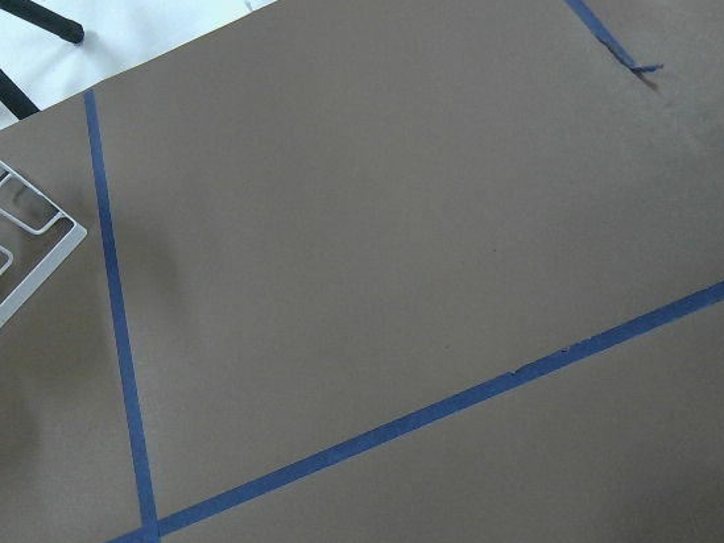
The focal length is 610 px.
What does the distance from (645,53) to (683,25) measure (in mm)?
35

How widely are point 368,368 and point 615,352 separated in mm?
144

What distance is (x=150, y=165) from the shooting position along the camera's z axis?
501 mm

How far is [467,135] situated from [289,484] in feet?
0.86

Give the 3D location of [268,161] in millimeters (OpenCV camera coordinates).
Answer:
(-71, -84, 471)

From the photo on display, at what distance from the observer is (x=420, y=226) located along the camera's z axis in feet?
1.35

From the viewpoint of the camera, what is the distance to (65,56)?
761 mm

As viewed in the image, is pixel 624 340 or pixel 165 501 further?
pixel 165 501

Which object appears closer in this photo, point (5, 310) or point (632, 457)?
point (632, 457)

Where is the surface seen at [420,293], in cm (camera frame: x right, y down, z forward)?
(3.7, 1.4, 39.0)

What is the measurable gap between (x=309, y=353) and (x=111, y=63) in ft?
1.71

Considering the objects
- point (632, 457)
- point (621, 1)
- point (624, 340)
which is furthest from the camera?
point (621, 1)

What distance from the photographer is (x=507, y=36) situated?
0.46 metres

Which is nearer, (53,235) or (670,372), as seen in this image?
(670,372)

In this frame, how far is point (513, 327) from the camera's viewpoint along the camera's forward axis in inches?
14.34

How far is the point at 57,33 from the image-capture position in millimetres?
740

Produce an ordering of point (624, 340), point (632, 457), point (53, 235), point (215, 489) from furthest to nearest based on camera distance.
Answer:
point (53, 235)
point (215, 489)
point (624, 340)
point (632, 457)

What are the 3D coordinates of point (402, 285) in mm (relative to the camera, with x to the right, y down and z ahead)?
(26, 9, 396)

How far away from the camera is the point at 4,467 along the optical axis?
0.41 meters

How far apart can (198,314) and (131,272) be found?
0.07 metres

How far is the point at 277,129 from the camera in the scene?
1.582 feet

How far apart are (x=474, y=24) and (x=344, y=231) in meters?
0.20

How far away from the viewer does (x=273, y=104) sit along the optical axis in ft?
1.63
